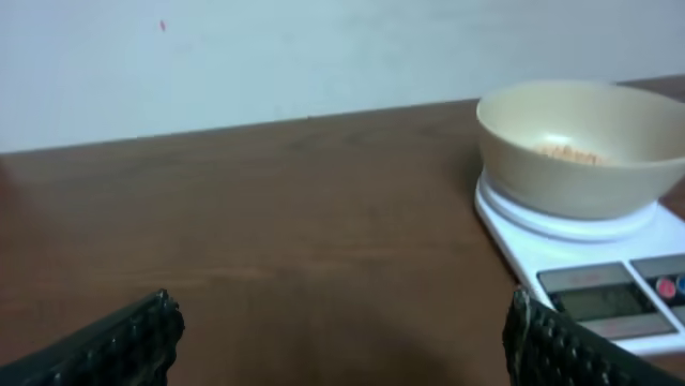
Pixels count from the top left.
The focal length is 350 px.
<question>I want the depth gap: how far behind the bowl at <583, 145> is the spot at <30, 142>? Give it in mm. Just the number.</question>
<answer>228</answer>
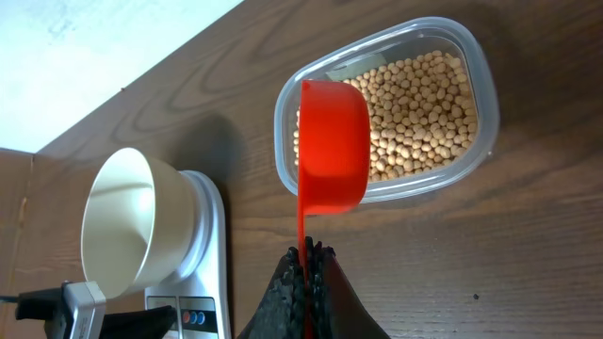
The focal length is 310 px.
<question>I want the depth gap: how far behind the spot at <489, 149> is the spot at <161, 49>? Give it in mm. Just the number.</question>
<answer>352</answer>
